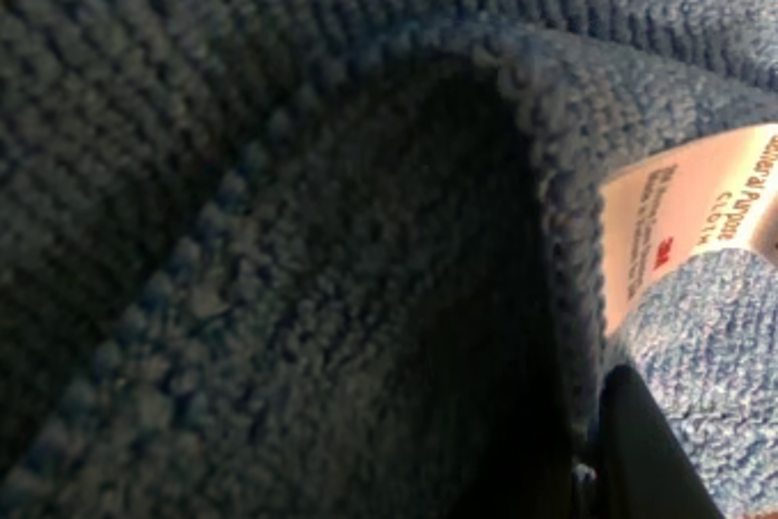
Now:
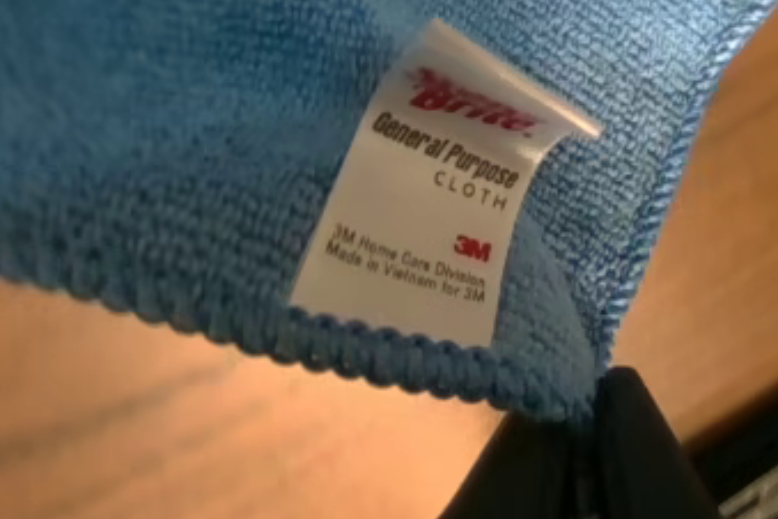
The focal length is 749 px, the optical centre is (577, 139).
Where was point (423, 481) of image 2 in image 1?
out of view
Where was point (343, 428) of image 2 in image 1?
out of view
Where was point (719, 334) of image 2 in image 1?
out of view
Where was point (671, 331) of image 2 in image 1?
out of view
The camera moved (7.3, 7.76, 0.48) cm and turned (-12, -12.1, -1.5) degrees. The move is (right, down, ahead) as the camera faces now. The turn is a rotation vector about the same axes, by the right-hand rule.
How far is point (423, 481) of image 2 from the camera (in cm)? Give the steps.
Match in image 1: out of view, so can't triangulate
Estimated depth: about 19.6 cm
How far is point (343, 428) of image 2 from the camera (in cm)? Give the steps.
Match in image 1: out of view, so can't triangulate
Estimated depth: about 17.6 cm
